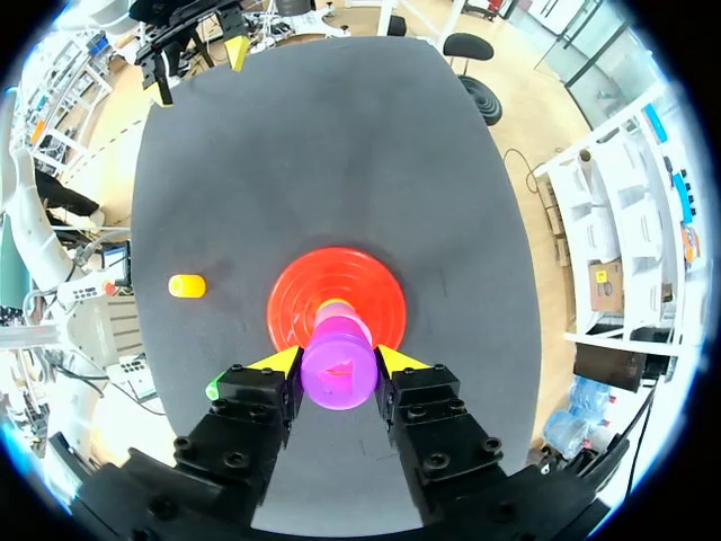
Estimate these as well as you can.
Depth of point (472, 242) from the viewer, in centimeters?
30.2cm, roughly.
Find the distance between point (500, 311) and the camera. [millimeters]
The depth is 293mm.
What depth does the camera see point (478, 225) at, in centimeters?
About 30.4cm.
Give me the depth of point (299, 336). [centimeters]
Close to 26.8cm.
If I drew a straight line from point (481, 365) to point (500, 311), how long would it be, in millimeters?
It's about 85mm.
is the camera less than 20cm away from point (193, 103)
No.
